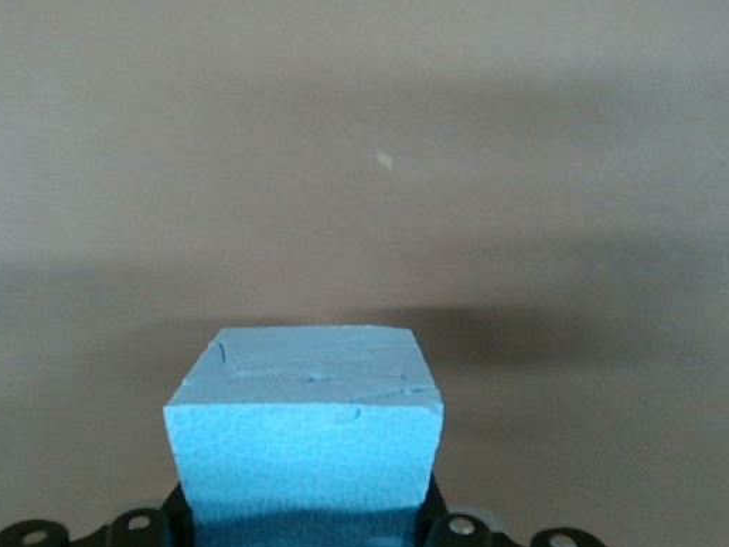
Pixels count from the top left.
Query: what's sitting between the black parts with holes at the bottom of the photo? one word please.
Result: block
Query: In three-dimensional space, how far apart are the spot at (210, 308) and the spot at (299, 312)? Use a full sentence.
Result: Measured in 3D, the distance from the spot at (210, 308) to the spot at (299, 312) is 1.6 in.
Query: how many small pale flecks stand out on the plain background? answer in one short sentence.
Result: there's just one small pale fleck.
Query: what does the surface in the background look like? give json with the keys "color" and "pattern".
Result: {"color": "greyish brown", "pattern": "plain"}
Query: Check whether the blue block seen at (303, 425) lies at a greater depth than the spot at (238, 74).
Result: No
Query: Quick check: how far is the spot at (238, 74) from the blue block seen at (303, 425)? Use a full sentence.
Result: The straight-line distance between the spot at (238, 74) and the blue block seen at (303, 425) is 7.4 in.
